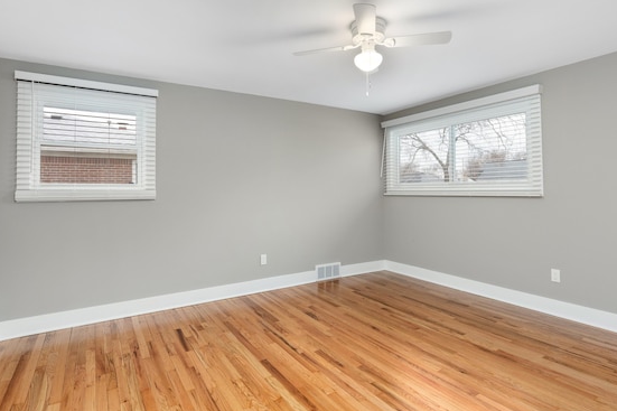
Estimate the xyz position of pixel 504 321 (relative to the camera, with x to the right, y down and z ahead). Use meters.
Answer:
(1.77, 1.05, 3.02)

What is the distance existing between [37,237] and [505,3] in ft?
13.0

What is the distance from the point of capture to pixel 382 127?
486 cm

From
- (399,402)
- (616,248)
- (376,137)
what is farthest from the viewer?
(376,137)

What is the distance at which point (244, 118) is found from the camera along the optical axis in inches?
147

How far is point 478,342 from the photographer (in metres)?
2.62

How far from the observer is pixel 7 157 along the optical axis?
2.60 metres

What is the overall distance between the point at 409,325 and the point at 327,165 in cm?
227

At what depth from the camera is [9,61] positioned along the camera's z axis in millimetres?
2600

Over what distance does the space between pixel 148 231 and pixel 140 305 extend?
2.38 ft

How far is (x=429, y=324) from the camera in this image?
2.97 meters

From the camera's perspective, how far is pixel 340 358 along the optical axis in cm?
233

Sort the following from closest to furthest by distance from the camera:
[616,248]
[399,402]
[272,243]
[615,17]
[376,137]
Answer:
[399,402], [615,17], [616,248], [272,243], [376,137]

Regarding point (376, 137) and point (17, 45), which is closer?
point (17, 45)

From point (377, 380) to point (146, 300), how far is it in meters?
2.33

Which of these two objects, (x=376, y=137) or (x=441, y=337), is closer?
(x=441, y=337)

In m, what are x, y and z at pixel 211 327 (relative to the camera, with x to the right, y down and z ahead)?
(-0.86, 1.07, 2.84)

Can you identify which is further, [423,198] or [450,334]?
[423,198]

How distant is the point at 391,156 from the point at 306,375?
11.5 ft

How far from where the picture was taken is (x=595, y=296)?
9.67 feet

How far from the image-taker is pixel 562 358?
93.2 inches

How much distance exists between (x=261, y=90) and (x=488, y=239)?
3062mm

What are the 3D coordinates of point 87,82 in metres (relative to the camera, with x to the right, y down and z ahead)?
(-2.02, -1.13, 2.85)
